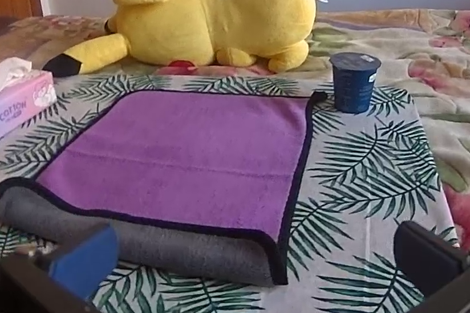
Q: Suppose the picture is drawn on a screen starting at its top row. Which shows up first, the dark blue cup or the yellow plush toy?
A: the yellow plush toy
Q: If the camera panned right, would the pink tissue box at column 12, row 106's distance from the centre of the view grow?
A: yes
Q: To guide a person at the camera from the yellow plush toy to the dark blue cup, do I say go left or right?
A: right
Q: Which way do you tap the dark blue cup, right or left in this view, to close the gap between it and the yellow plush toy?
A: left
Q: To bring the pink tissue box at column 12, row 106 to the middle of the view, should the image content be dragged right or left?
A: right
